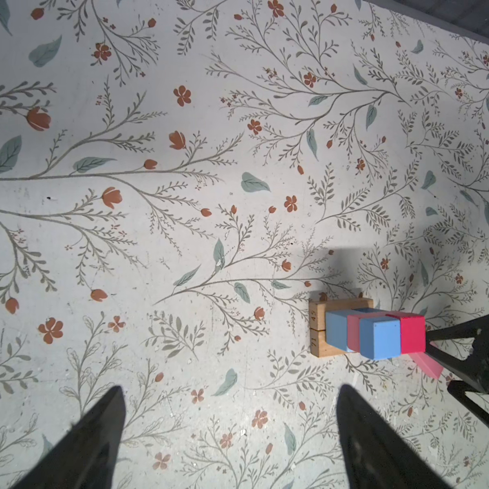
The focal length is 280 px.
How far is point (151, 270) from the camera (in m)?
0.235
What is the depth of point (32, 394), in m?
0.202
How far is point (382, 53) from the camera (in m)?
0.345
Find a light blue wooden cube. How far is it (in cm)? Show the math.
Position in the image: (380, 330)
Opposite edges: (360, 339), (400, 338)
Apparent size = sqrt((400 - 360)^2 + (339 - 338)^2) = 40 px
Real size: about 3.4 cm
Distance = focal length * real size / apparent size = 280 * 3.4 / 40 = 23.8 cm
